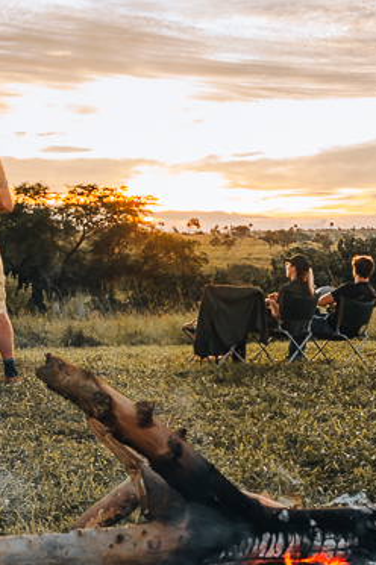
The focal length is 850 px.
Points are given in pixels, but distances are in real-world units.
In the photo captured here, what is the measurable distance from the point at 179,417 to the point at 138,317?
29.6ft

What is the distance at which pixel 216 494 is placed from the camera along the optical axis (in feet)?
7.67

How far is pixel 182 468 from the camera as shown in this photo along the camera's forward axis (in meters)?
2.31

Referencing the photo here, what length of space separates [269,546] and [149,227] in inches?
792

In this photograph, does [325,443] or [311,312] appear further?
[311,312]

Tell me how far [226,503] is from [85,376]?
55cm

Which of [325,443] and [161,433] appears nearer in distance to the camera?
[161,433]

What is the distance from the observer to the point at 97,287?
2101cm

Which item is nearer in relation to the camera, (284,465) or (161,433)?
(161,433)

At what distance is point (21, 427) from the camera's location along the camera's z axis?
5.49m

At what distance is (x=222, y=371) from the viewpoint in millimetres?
8195

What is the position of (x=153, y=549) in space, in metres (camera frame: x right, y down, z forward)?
(-0.09, 0.72, 2.31)

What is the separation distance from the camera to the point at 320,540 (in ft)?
7.54

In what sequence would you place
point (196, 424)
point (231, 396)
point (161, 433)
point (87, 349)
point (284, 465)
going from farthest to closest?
point (87, 349) > point (231, 396) > point (196, 424) > point (284, 465) > point (161, 433)

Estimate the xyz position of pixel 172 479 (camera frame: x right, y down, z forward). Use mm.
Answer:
(-42, 534, 2319)

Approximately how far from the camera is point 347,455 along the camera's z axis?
186 inches

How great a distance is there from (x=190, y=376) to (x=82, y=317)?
7511mm

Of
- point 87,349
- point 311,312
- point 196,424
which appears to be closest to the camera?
point 196,424

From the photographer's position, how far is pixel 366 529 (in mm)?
2312

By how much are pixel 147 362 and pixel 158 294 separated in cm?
1125

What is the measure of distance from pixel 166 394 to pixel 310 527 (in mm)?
4718

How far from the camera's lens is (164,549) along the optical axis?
7.64ft

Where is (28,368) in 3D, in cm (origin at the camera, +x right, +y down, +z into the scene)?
(-146, 79, 789)
